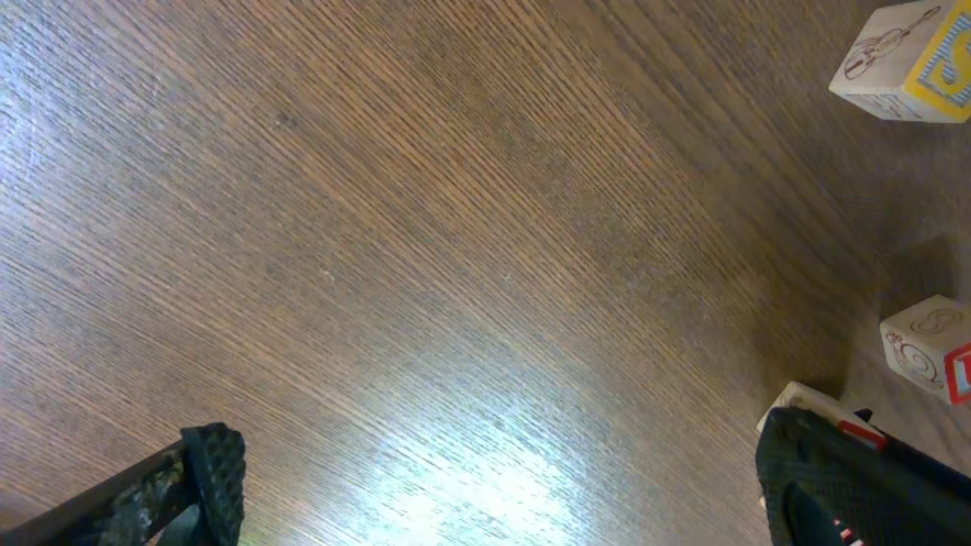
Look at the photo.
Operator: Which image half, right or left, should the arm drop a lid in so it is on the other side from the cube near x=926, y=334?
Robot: Left
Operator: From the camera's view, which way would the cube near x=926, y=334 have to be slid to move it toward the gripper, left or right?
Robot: Left
